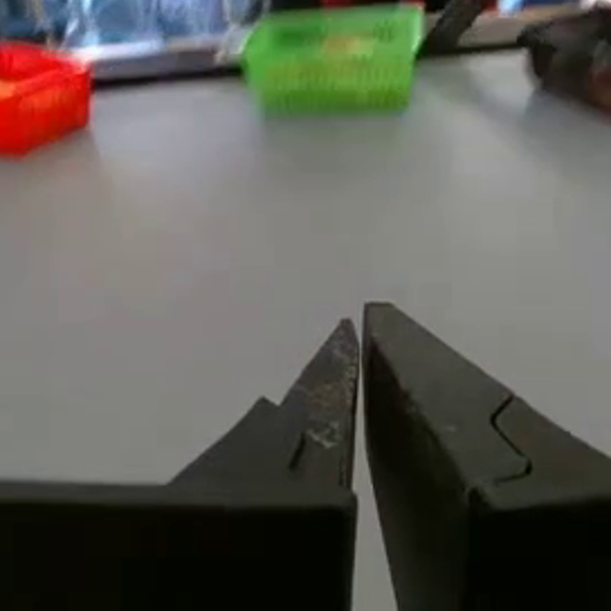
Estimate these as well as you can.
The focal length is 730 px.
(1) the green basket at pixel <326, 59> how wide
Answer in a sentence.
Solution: Width-wise, the green basket at pixel <326, 59> comes in at 14.1 centimeters.
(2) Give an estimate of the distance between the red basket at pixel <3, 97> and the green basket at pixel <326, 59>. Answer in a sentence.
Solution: The distance from the red basket at pixel <3, 97> to the green basket at pixel <326, 59> is 26.5 centimeters.
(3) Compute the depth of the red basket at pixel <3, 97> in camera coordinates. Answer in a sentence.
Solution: The distance between the camera and the red basket at pixel <3, 97> comes out to 58.4 centimeters.
